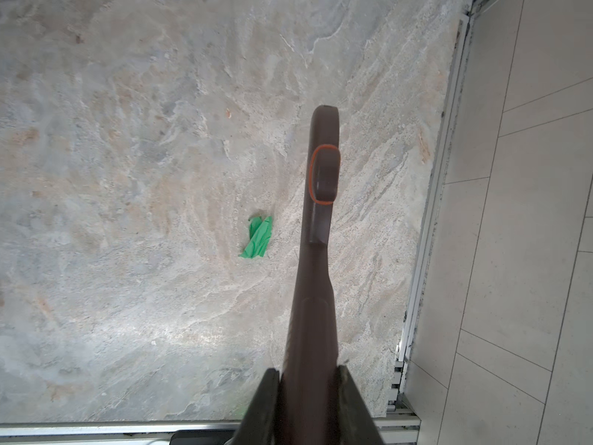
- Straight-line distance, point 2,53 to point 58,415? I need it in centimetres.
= 40
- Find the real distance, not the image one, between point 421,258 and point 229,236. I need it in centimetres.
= 34
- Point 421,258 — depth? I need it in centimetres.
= 45
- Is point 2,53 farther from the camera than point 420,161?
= Nope.
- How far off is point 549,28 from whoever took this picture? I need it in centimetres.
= 37
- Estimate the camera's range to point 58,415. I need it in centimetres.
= 30
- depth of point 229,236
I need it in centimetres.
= 35
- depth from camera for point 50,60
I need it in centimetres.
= 30
